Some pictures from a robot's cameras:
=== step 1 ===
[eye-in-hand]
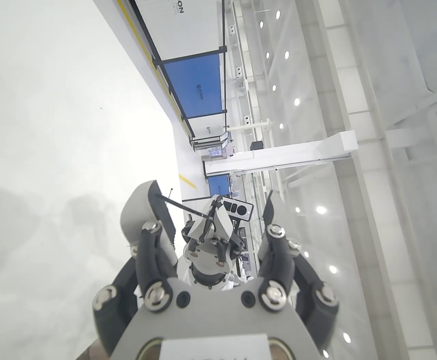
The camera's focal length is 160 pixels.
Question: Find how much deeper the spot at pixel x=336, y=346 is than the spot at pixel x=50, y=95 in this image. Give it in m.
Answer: roughly 3.66 m

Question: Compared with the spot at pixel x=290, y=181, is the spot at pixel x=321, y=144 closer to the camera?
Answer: yes

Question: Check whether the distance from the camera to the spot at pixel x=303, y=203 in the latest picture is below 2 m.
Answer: no

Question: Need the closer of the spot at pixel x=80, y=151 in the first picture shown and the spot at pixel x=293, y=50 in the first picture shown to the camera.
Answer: the spot at pixel x=80, y=151 in the first picture shown

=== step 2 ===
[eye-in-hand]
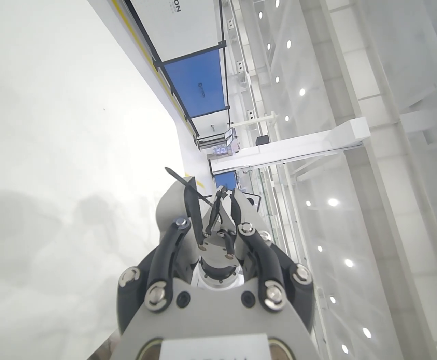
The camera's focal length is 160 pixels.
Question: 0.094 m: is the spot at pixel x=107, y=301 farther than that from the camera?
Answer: yes

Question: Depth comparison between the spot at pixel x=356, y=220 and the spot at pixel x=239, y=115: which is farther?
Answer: the spot at pixel x=239, y=115

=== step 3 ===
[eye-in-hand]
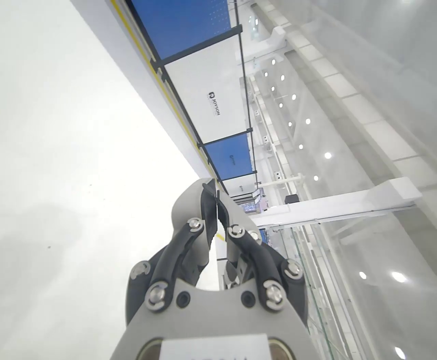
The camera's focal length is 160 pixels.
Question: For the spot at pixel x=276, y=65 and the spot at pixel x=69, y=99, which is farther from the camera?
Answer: the spot at pixel x=276, y=65

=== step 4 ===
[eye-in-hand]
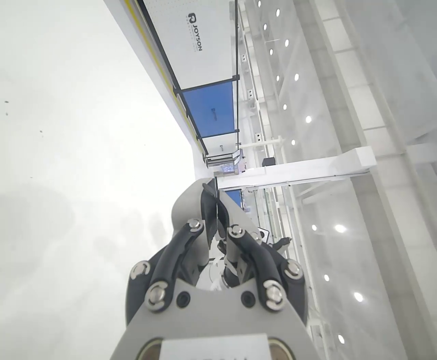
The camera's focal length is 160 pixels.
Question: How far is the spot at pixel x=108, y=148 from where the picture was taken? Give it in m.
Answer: roughly 0.24 m

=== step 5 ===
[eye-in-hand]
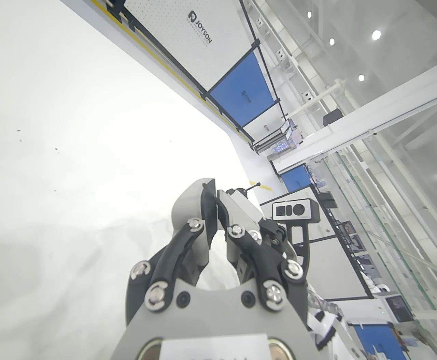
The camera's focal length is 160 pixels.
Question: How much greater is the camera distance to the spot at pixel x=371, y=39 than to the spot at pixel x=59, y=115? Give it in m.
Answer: roughly 2.92 m

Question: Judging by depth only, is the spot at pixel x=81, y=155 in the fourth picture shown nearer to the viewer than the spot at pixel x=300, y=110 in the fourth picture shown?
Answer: yes

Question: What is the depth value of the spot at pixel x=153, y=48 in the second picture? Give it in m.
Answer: roughly 1.83 m

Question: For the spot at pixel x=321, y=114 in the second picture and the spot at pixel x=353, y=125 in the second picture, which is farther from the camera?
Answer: the spot at pixel x=321, y=114 in the second picture

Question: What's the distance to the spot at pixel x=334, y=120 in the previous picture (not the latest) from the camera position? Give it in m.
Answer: roughly 3.86 m

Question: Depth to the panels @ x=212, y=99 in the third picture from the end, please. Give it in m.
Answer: roughly 2.01 m

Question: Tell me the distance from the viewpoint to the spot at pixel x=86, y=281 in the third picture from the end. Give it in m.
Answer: roughly 0.20 m

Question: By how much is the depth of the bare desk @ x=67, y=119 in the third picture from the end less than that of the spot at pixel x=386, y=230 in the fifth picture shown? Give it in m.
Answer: 3.77 m

